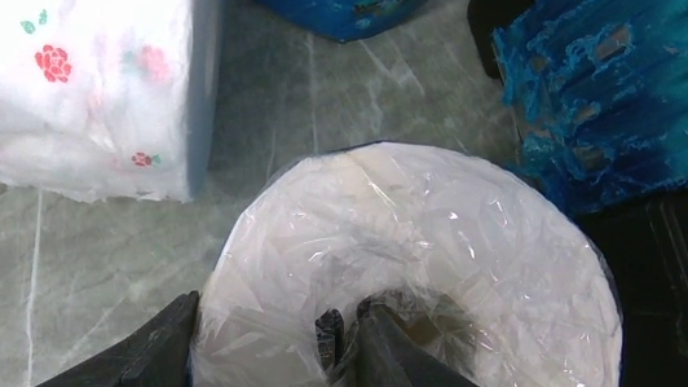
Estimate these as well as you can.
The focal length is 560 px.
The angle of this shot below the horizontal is 73°.
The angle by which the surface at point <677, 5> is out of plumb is 19°.
